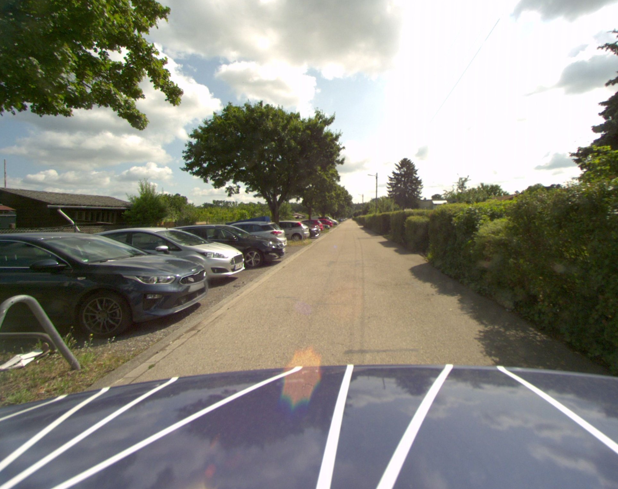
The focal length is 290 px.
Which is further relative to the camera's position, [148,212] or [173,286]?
[148,212]

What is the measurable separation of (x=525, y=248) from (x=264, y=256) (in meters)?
7.54

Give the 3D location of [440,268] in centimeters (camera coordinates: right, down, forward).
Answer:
(370, 65, 776)

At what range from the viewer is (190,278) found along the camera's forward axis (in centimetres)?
528

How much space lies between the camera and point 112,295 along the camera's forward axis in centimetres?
436

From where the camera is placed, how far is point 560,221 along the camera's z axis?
9.18 ft

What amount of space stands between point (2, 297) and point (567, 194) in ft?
23.7

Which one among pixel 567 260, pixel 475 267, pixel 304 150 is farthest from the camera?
pixel 304 150

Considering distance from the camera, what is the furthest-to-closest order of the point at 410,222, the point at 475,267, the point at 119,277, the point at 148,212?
the point at 148,212
the point at 410,222
the point at 475,267
the point at 119,277

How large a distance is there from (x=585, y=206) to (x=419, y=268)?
6.23m

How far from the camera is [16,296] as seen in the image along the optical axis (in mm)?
4452

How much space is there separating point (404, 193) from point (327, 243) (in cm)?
6005

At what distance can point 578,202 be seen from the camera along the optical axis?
2772 mm

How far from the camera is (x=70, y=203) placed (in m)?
14.0

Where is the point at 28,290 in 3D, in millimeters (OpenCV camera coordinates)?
(-3592, 564, 4495)

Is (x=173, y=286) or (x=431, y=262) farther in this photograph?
(x=431, y=262)

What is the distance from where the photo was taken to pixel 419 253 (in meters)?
11.4

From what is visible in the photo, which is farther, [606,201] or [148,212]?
[148,212]

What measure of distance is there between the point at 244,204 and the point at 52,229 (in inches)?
1362

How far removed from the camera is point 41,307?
4.46m

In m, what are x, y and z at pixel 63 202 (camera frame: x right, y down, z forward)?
(-10.17, -1.87, 14.01)

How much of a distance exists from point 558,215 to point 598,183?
3.80 ft

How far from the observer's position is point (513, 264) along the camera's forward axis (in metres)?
4.11
